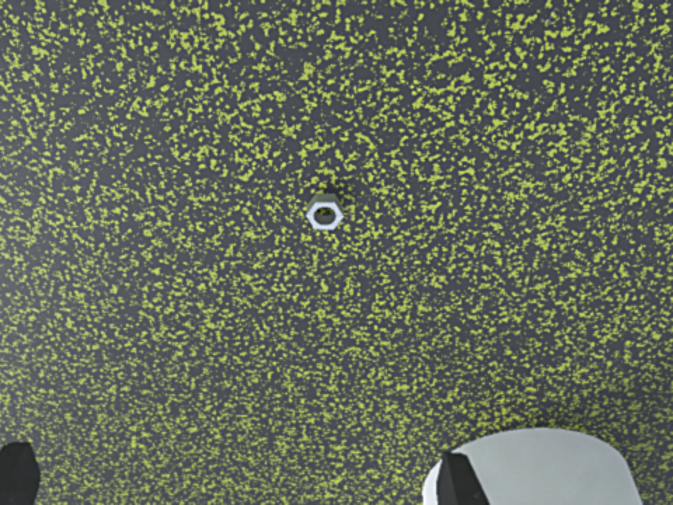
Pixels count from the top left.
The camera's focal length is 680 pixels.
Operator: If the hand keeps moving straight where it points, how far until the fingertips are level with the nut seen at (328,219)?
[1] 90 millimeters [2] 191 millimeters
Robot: [1]
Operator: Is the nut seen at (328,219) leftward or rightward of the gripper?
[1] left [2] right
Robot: [2]
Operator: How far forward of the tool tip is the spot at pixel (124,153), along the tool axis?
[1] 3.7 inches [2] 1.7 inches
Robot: [1]
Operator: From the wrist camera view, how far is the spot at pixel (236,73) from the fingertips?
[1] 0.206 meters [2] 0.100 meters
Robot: [2]
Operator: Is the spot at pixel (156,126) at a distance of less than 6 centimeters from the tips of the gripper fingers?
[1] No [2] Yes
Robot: [1]
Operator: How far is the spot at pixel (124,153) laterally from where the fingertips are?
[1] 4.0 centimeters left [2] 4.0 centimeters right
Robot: [1]
